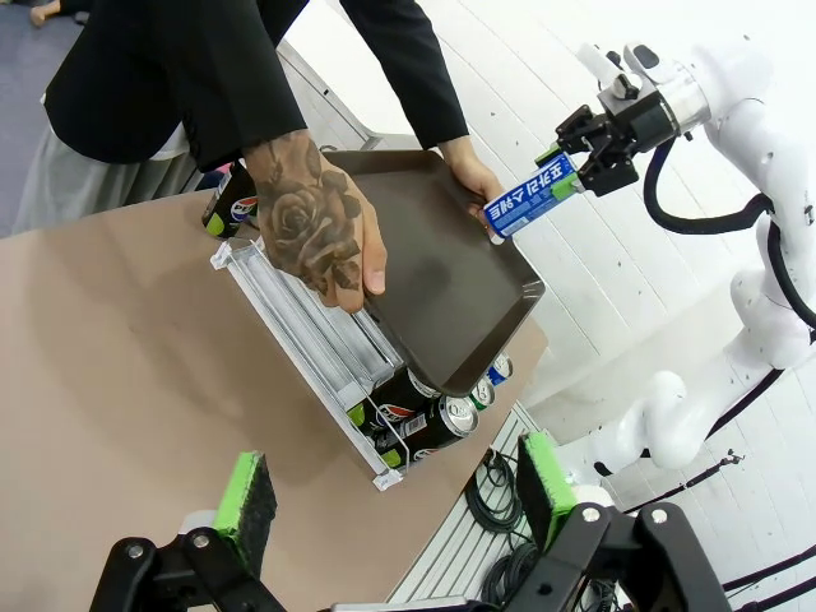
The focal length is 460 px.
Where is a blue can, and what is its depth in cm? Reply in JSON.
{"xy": [551, 185], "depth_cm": 52.8}
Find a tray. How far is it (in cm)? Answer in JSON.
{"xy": [460, 293], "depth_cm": 59.6}
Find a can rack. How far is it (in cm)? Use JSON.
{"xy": [338, 349], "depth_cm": 64.3}
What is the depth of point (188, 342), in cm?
49.8
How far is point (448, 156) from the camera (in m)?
0.698
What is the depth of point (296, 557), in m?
0.442
